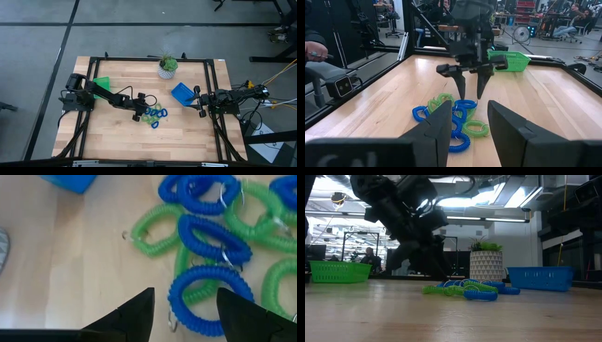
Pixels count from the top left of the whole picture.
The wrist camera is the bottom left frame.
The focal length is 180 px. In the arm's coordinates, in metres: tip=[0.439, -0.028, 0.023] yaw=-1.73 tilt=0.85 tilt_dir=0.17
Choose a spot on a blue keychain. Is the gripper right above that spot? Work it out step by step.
Blue keychain: at (210, 300)
Going straight down, the gripper lands at: (195, 304)
Gap right in the picture ≈ 0.011 m
Gap up in the picture ≈ 0.004 m
Picture right, in the arm's axes = (cos(yaw), sin(yaw)) = (cos(-1.73), sin(-1.73)) = (-0.159, -0.987)
Picture up, in the arm's axes = (-sin(yaw), cos(yaw)) = (0.987, -0.159)
Move = gap right × picture right + gap up × picture up = 0.011 × (-0.159, -0.987) + 0.004 × (0.987, -0.159) = (0.002, -0.011) m
New position = tip + move = (0.439, -0.028) + (0.002, -0.011) = (0.441, -0.039) m
Distance to move = √(0.002² + (-0.011)²) = 0.011 m
Lined up (within 0.02 m)? 0.011 < 0.02, so yes
